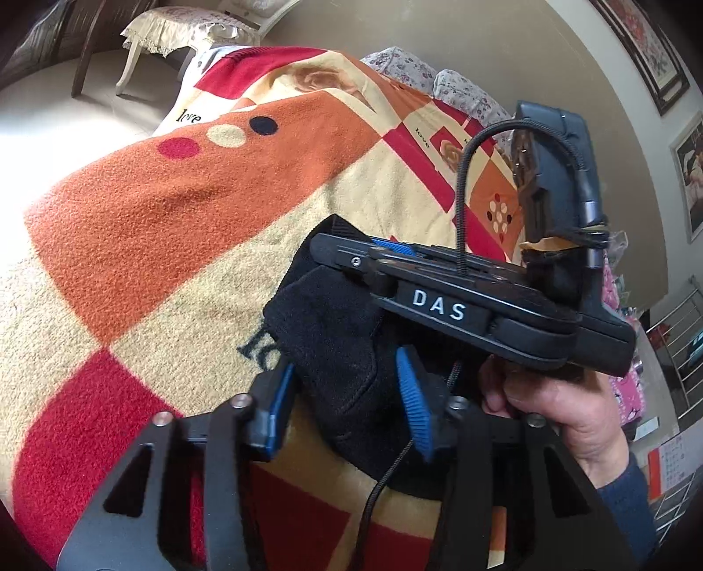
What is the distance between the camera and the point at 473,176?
67.6 centimetres.
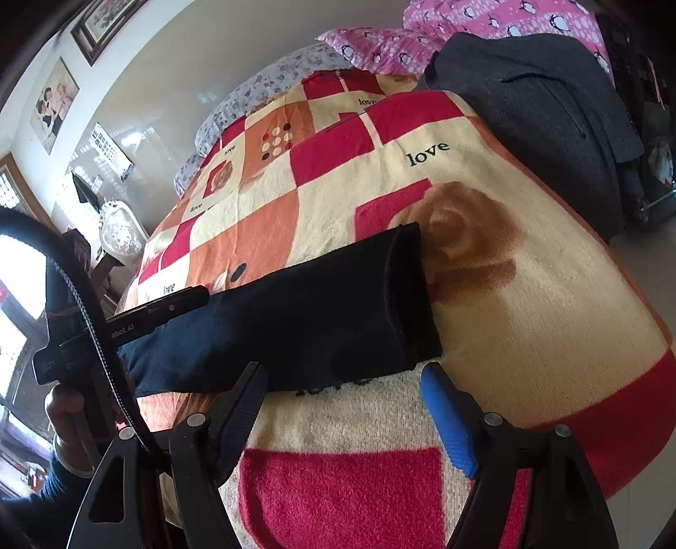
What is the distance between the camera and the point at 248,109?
80.8 centimetres.
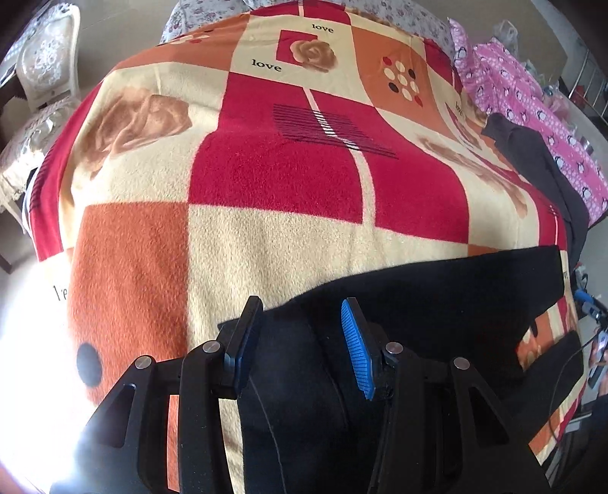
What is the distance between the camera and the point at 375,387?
6.5 centimetres.
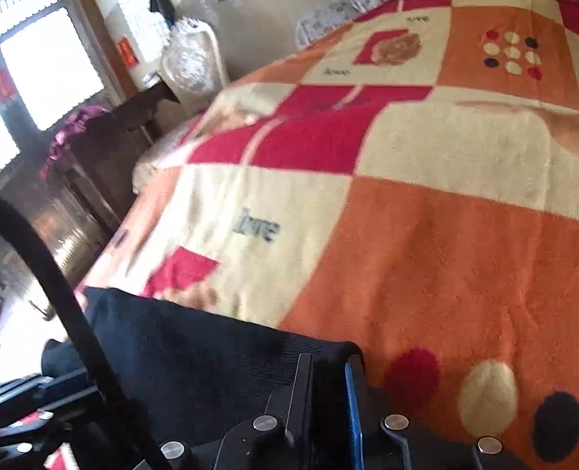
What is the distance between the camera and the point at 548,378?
8.8 centimetres.
